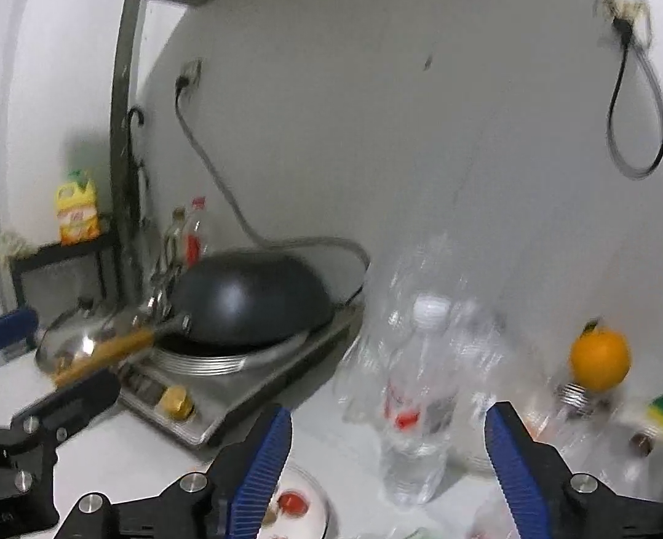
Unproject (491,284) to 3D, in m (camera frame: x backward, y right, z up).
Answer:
(-0.590, 0.265, -0.022)

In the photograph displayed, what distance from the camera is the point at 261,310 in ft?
1.843

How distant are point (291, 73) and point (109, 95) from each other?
0.769m

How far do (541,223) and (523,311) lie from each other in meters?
0.150

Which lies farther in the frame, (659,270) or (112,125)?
(112,125)

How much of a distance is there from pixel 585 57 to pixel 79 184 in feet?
4.250

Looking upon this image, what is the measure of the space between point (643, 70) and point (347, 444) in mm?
709

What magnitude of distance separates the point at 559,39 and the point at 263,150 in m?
0.626

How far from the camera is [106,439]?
0.447 metres

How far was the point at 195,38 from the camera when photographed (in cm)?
87.9

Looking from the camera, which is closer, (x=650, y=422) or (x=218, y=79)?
(x=650, y=422)

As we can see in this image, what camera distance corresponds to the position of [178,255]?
0.913 meters

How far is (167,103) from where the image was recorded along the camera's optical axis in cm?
98.2

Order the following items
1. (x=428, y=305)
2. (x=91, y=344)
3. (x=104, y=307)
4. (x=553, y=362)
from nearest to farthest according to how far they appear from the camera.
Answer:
(x=428, y=305), (x=553, y=362), (x=91, y=344), (x=104, y=307)

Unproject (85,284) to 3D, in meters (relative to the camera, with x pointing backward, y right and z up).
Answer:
(-1.151, -0.891, -0.029)

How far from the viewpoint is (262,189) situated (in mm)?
829

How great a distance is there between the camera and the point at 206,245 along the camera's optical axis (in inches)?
32.13

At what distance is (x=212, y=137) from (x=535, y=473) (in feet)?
3.195

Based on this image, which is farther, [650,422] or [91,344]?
[91,344]

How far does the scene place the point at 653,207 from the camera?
41.0 centimetres

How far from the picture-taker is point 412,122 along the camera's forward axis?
60.9cm

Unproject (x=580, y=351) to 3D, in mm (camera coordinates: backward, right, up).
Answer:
(-433, 344, -109)

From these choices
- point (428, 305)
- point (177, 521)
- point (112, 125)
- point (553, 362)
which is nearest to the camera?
point (177, 521)
